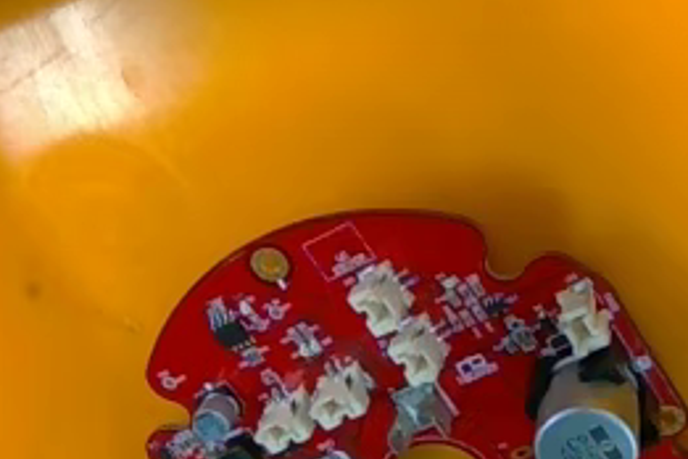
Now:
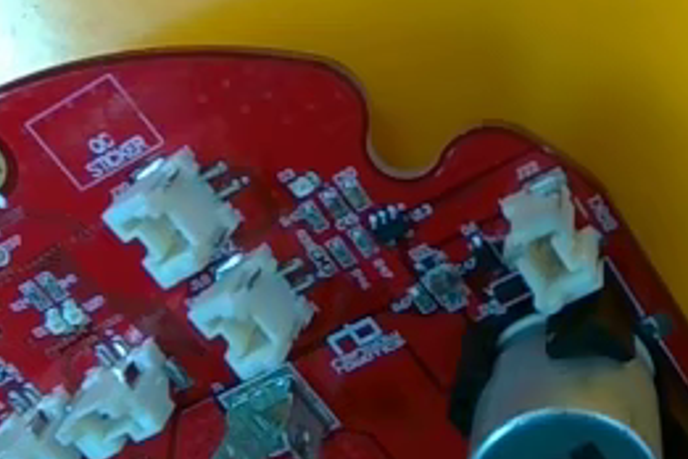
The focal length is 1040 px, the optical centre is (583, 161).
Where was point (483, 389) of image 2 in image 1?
[544, 395]
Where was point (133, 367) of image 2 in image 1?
[349, 377]
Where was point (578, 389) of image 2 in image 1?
[594, 398]
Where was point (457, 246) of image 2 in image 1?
[531, 317]
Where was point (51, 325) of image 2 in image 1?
[301, 352]
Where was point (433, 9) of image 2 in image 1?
[520, 180]
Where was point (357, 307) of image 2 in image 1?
[473, 348]
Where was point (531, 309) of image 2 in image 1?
[570, 353]
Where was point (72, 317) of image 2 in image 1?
[314, 348]
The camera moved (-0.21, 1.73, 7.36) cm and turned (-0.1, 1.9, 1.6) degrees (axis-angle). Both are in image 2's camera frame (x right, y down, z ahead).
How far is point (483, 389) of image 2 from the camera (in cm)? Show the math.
Match in image 1: (544, 395)
Lens distortion: small
Corrected for the turn = (544, 395) rotated by (0.1, -1.9, -1.6) degrees = (516, 395)
Disparity in x = 516 - 483 = 33 px
Pixels from centre = 516 - 583 = -67 px
Depth = (focal length × move right - pixels from centre × move ahead) / disparity = (1040 × (-0.21) - (-67) × 7.36) / 33 = (-218.4 - (-493.12)) / 33 = 274.72 / 33 = 8.3 cm
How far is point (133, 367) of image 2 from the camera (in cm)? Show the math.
Match in image 1: (349, 377)
Lens distortion: small
Corrected for the turn = (349, 377) rotated by (0.1, -1.9, -1.6) degrees = (319, 384)
Disparity in x = 319 - 133 = 186 px
Pixels from centre = 319 - 583 = -264 px
Depth = (focal length × move right - pixels from centre × move ahead) / disparity = (1040 × (-0.21) - (-264) × 7.36) / 186 = (-218.4 - (-1943.04)) / 186 = 1724.64 / 186 = 9.3 cm
